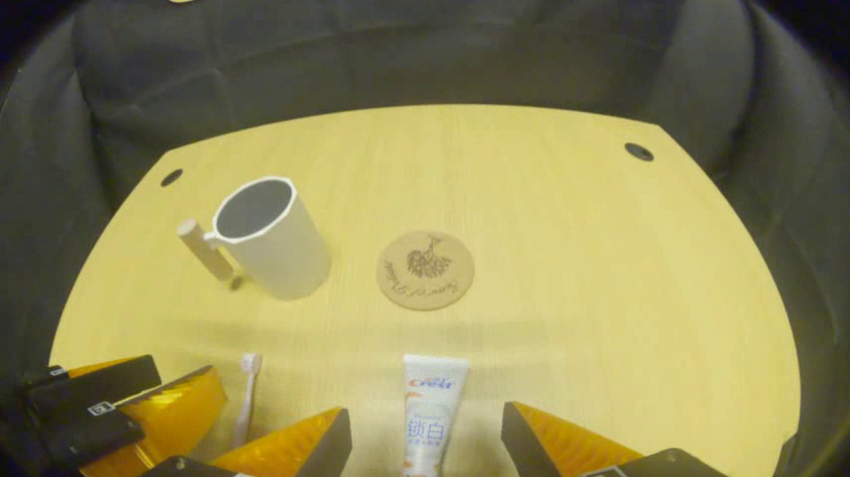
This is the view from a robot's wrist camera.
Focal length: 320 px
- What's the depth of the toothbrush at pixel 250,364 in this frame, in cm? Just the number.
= 23.6
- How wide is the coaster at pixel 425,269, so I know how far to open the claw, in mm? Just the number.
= 90
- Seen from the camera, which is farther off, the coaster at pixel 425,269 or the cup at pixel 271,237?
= coaster
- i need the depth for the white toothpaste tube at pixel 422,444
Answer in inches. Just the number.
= 7.1
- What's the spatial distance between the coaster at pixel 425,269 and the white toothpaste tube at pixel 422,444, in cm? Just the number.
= 17.3
